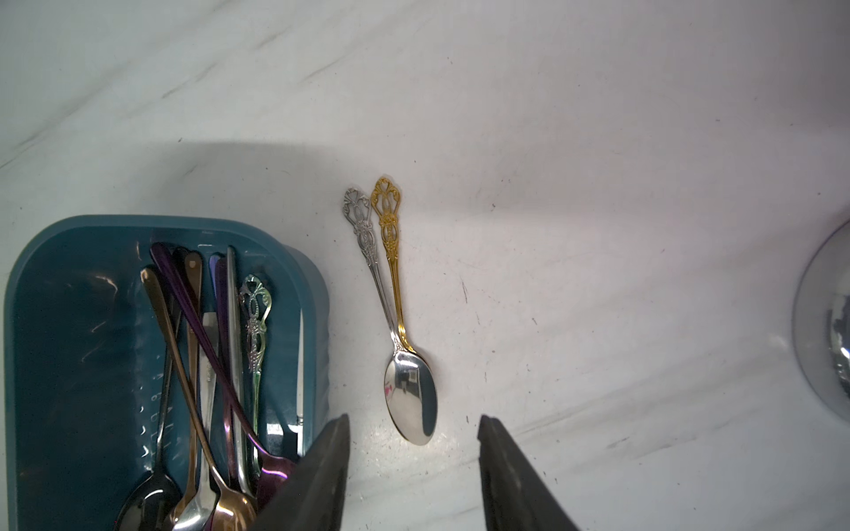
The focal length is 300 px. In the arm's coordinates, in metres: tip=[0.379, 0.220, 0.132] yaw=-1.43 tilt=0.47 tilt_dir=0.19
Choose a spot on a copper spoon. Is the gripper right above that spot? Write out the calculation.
Copper spoon: at (234, 515)
Where the gripper would land: (419, 343)
Offset right in the image ≈ -0.124 m
Offset up in the image ≈ -0.109 m
Image right, in the arm's axes = (cos(yaw), sin(yaw)) = (cos(-1.43), sin(-1.43)) = (0.140, -0.990)
Image up, in the arm's axes = (-sin(yaw), cos(yaw)) = (0.990, 0.140)
Move = offset right × image right + offset up × image up = -0.124 × (0.140, -0.990) + (-0.109) × (0.990, 0.140) = (-0.125, 0.107) m
New position = tip + move = (0.379, 0.220) + (-0.125, 0.107) = (0.254, 0.327) m
Length of the move = √((-0.125)² + 0.107²) = 0.165 m
Lined up (within 0.02 m)? 0.165 ≥ 0.02, so no
